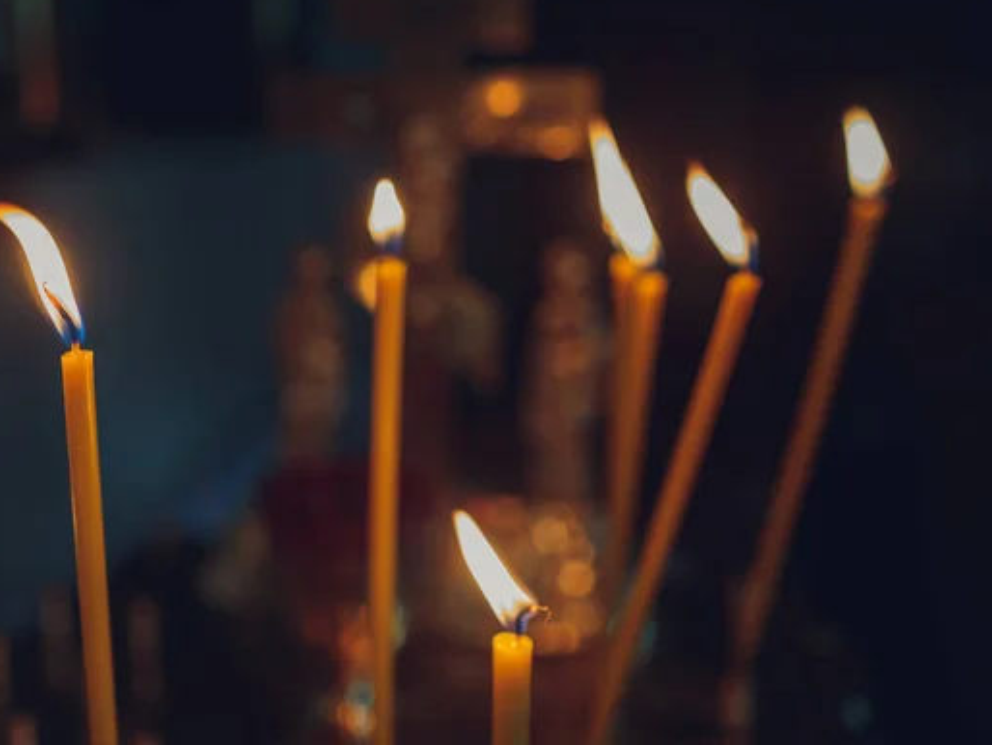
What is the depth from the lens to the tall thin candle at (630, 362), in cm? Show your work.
Edge pixels: (603, 117), (618, 601)
Physical span across the line of sight ≈ 12.4 cm
Apparent span = √((618 - 603)² + (601 - 117)²) = 484 px
Focal length ≈ 2880 px
Depth = focal length · physical span / apparent span = 2880 · 12.4 / 484 = 73.8 cm
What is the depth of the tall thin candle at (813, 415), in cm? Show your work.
Edge pixels: (872, 117), (749, 665)
Physical span across the line of sight ≈ 14.5 cm
Apparent span = √((872 - 749)² + (665 - 117)²) = 562 px
Depth = focal length · physical span / apparent span = 2880 · 14.5 / 562 = 74.3 cm
